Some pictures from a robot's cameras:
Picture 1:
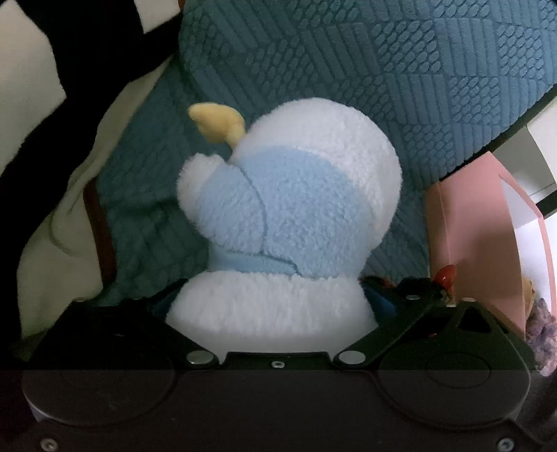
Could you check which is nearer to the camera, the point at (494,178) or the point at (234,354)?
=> The point at (234,354) is nearer the lens.
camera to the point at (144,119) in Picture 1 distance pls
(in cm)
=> Around 20.7 cm.
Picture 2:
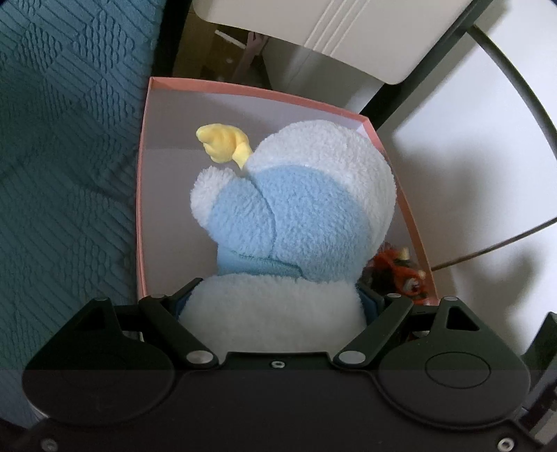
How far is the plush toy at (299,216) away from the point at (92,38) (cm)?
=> approx 29.4 cm
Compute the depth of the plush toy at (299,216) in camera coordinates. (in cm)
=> Roughly 10.4 cm from the viewpoint.
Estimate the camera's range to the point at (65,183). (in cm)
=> Approximately 25.1 cm.
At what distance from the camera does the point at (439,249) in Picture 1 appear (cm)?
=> Its depth is about 28.6 cm.
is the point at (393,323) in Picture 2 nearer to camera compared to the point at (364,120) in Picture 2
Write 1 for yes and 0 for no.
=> 1
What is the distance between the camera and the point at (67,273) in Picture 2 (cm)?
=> 22.0 cm from the camera.
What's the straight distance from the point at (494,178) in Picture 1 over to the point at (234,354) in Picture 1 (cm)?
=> 31.6 cm or so.
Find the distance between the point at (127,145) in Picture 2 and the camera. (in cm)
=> Its depth is about 31.1 cm.
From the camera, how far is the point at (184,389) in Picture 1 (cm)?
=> 4.7 cm.
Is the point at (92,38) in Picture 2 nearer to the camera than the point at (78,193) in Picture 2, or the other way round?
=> Closer: the point at (92,38) in Picture 2
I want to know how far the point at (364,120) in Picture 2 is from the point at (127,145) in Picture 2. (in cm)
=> About 35.1 cm, straight-line.
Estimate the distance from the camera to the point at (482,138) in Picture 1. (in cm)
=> It's about 23.0 cm away.
